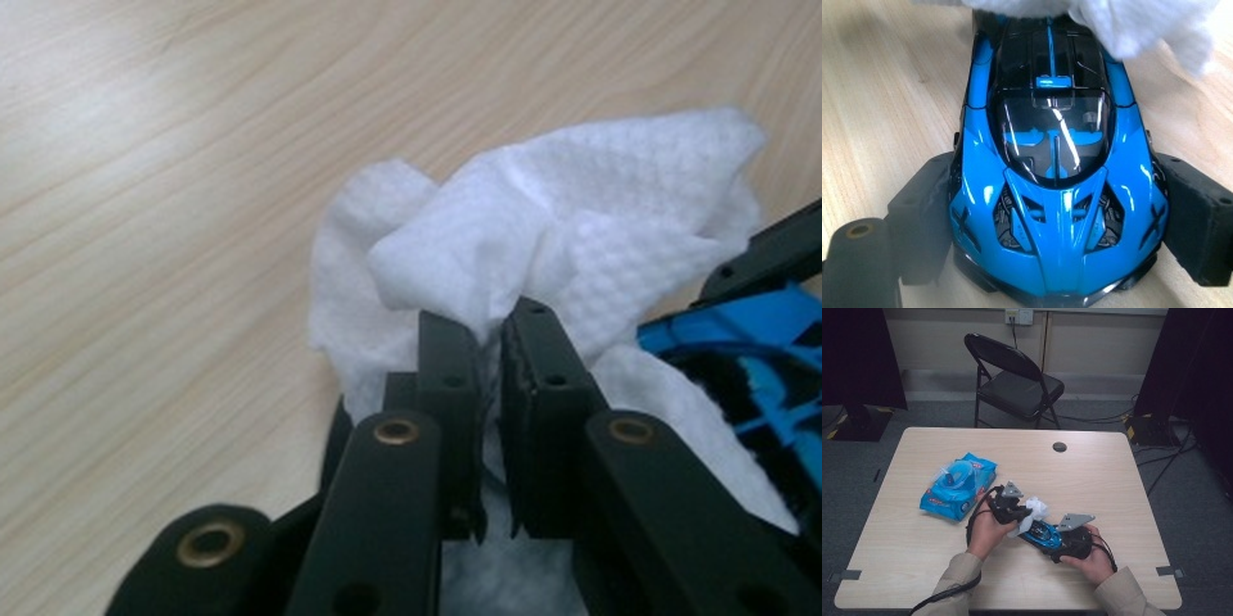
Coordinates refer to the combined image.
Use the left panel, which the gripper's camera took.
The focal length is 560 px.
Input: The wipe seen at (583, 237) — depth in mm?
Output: ~94 mm
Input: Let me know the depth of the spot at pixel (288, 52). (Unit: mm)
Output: ~212 mm
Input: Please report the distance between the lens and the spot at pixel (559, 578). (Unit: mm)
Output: ~82 mm
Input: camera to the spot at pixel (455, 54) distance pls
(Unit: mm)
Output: ~220 mm
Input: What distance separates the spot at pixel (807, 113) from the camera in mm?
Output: ~219 mm
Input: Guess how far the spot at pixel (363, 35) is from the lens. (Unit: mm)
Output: ~221 mm
